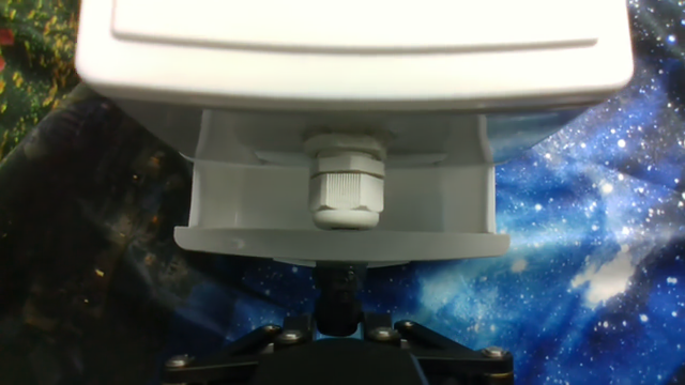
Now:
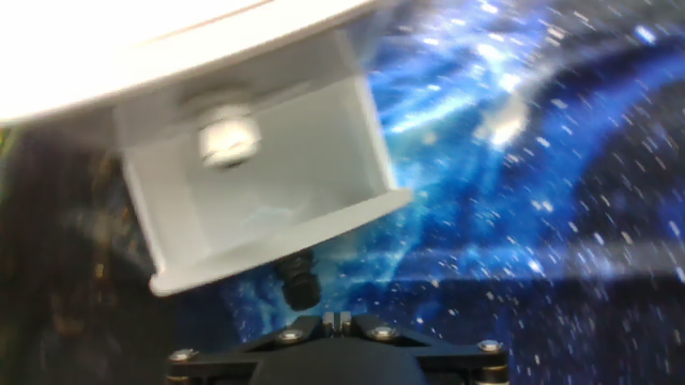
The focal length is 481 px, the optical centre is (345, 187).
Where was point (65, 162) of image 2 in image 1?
[115, 142]
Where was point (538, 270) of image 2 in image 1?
out of view
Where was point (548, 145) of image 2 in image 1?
[648, 323]
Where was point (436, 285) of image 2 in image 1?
out of view
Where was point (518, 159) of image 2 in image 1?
[609, 327]
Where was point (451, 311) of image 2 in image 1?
out of view
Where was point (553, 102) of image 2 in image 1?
[667, 276]
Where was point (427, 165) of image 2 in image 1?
[507, 295]
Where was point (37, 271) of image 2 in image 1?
[31, 249]
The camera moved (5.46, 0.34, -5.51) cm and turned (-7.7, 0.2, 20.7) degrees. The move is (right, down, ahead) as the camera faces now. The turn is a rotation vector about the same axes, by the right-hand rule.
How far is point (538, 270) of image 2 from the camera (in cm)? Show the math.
Match in image 1: out of view, so can't triangulate
Depth by eye ≈ 38.9 cm
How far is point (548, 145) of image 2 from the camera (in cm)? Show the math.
Match in image 1: (648, 323)
Lens distortion: small
Corrected for the turn = (648, 323) rotated by (7.7, -0.2, -20.7) degrees = (658, 144)
Shift in x = 658 - 548 = 110 px
Pixels from centre = 658 - 345 = 313 px
Depth = (focal length · move right - pixels from centre · move ahead) / shift = (481 · 5.46 - 313 · (-5.51)) / 110 = (2626.26 - (-1724.63)) / 110 = 4350.89 / 110 = 39.6 cm
